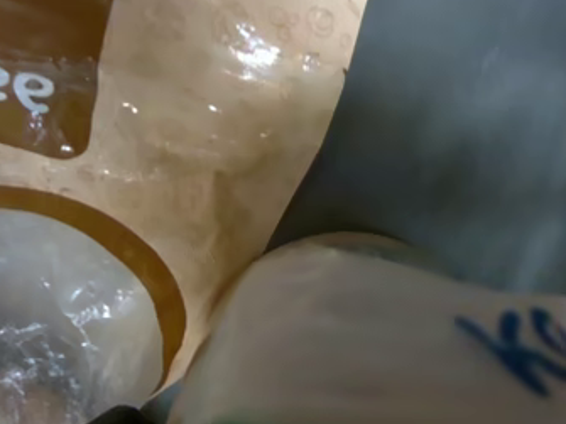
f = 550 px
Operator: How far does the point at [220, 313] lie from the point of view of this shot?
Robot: around 12 cm
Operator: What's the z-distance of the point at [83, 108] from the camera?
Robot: around 11 cm
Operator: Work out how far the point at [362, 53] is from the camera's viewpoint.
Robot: around 11 cm
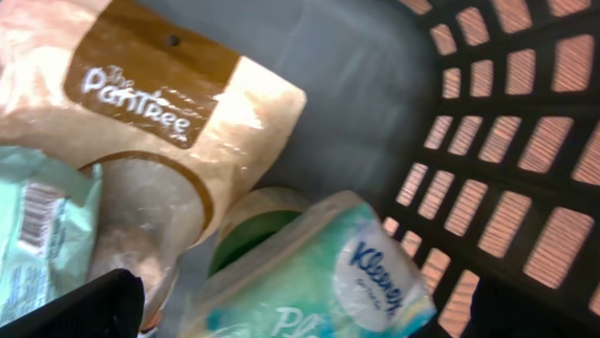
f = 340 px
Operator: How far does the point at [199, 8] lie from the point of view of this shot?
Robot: around 19 cm
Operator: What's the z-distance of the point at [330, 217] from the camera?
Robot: around 11 cm
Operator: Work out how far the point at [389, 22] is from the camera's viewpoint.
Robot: around 20 cm
